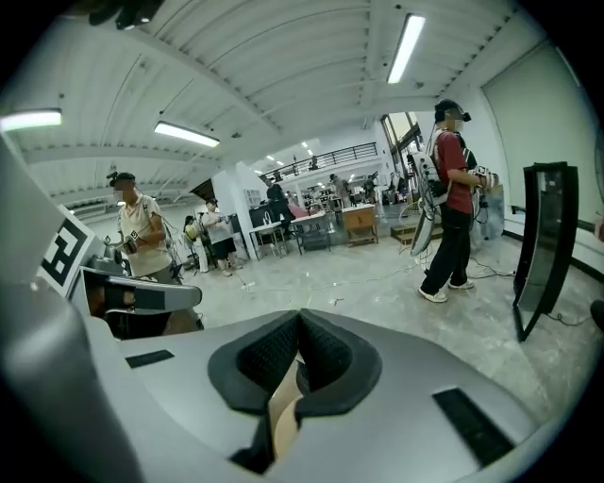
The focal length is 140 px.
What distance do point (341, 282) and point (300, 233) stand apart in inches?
71.39

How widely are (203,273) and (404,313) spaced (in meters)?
4.320

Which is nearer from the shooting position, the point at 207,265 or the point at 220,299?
the point at 220,299

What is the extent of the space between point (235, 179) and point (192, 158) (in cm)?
112.6

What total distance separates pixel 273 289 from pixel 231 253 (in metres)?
1.702

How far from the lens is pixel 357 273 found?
177.7cm

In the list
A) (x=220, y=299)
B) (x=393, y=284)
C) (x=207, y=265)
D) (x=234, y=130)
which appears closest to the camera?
(x=393, y=284)

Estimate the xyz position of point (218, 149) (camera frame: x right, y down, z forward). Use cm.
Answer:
(-190.4, -208.1, 274.7)

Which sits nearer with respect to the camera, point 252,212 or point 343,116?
point 343,116

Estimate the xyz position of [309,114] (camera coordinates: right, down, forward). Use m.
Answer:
(0.182, -2.516, 2.354)

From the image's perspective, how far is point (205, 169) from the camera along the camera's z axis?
3356 millimetres

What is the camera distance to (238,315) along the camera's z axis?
1.498 metres

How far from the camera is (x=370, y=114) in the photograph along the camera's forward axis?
2.239 m

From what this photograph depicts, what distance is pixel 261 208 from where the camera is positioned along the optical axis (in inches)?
134.92

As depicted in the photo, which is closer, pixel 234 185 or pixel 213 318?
pixel 213 318

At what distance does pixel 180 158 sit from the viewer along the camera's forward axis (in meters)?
2.266

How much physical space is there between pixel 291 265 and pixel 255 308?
1.140 m

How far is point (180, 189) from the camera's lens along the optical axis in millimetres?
3595

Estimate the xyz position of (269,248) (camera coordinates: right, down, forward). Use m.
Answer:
(-0.810, 0.267, 3.711)

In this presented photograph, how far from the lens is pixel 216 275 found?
300.0cm

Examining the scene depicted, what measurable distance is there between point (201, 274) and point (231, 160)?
3.092m

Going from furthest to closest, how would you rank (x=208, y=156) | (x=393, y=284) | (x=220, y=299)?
1. (x=208, y=156)
2. (x=220, y=299)
3. (x=393, y=284)

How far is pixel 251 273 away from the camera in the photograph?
8.913 ft
